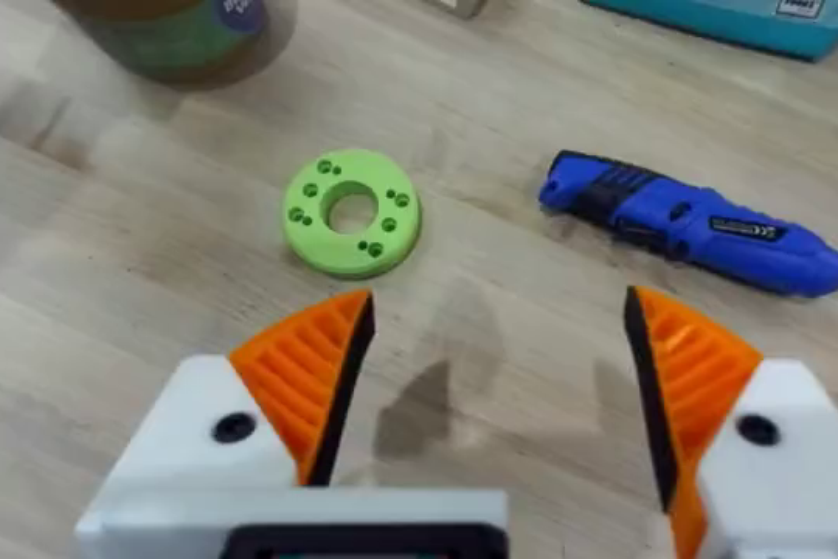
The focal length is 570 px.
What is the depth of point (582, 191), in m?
0.372
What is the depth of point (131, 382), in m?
0.352
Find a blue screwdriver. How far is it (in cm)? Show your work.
Pixel: (661, 215)
Edges: (698, 264), (721, 195)
Span in the image = √((721 - 698)² + (264 - 195)²) = 73 px
Real span ≈ 4.9 cm
Distance = focal length · real span / span in the image = 570 · 4.9 / 73 = 38.3 cm
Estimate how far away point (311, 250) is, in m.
0.362
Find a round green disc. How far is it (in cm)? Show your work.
Pixel: (351, 171)
Edges: (283, 213), (419, 213)
Span in the image = 419 - 283 = 136 px
Real span ≈ 8.8 cm
Distance = focal length · real span / span in the image = 570 · 8.8 / 136 = 36.9 cm
